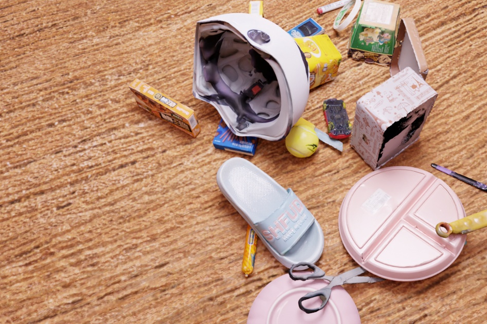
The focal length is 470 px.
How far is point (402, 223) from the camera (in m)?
0.840
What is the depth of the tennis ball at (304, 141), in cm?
93.4
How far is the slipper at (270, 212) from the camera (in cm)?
84.7
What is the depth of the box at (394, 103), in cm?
91.6
